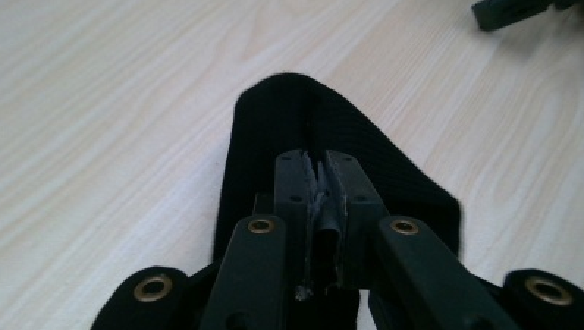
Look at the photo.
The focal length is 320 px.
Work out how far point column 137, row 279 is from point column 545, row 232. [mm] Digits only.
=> 201
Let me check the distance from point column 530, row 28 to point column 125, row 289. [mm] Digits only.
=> 314
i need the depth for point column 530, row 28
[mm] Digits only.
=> 247
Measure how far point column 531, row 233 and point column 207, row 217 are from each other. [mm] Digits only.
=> 173
